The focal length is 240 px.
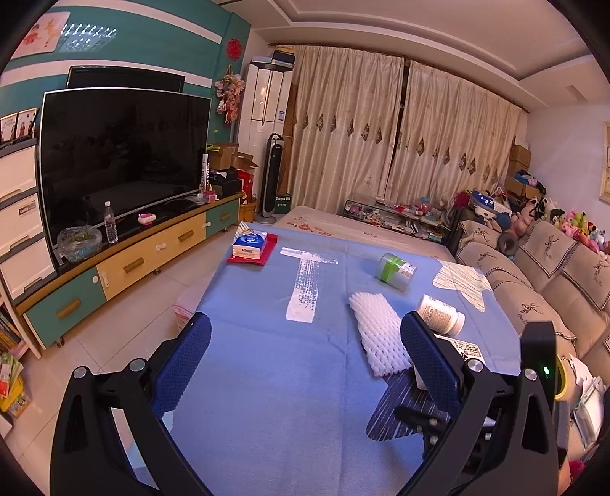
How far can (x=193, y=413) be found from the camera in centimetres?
16.6

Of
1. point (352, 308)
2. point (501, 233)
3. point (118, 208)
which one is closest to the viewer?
point (352, 308)

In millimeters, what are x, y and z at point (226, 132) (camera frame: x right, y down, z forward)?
(-834, -1291, 2235)

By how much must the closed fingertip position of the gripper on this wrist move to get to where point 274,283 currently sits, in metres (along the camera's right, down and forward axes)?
(-0.046, 0.017, 0.251)

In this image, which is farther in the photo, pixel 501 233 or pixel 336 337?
pixel 501 233

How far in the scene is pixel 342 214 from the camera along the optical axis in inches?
108.10

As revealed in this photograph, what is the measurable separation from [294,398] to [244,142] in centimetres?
255.0

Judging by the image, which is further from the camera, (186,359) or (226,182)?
(226,182)

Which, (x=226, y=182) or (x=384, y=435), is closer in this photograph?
(x=384, y=435)

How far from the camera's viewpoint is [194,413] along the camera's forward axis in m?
0.167

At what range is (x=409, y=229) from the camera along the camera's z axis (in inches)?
93.63

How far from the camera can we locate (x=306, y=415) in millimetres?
190

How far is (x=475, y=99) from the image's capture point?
1.786 meters

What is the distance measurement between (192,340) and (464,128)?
10.317 feet

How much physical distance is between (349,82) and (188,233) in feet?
7.991

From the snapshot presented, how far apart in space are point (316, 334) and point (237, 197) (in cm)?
200.8

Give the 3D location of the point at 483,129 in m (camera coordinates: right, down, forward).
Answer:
(2.188, -1.477, 1.918)

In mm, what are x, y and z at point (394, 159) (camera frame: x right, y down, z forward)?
(1110, -1115, 2553)

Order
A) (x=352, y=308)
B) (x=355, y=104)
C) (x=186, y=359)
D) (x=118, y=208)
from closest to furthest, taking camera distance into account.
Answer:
(x=186, y=359) < (x=352, y=308) < (x=118, y=208) < (x=355, y=104)

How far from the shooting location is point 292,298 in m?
0.355

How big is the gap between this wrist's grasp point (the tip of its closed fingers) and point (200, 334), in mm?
58

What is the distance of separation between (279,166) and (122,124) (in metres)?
1.650

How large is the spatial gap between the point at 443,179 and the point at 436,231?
0.673 meters

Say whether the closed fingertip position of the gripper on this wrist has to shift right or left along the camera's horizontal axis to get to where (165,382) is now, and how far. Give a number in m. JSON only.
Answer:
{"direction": "left", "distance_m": 0.047}

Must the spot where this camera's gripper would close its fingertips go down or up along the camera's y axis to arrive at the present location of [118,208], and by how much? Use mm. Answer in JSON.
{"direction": "up", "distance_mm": 314}

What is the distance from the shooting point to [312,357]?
0.854 ft

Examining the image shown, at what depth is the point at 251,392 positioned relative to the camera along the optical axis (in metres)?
0.205
